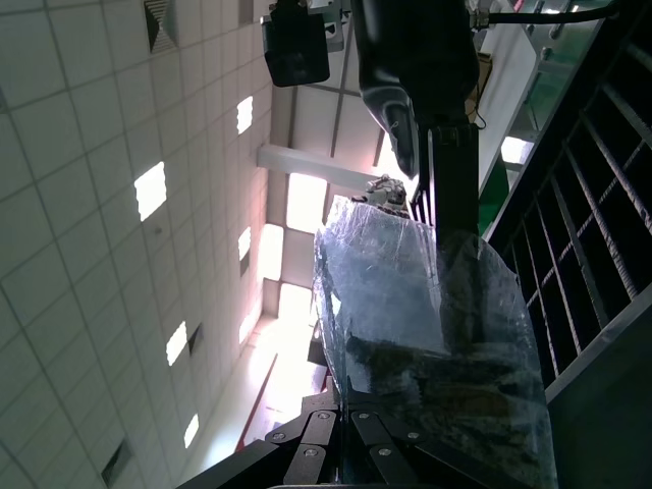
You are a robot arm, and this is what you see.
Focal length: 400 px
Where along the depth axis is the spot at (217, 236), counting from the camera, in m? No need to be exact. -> The spot at (217, 236) sits about 6.92 metres away.
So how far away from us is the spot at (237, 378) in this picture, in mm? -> Estimated at 9212 millimetres.
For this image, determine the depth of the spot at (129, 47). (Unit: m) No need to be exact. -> 3.90 metres.
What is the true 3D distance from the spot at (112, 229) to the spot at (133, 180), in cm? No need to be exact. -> roughly 59 centimetres
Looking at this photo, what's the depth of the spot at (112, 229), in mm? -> Around 4241 millimetres.
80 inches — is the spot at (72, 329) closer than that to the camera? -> No.
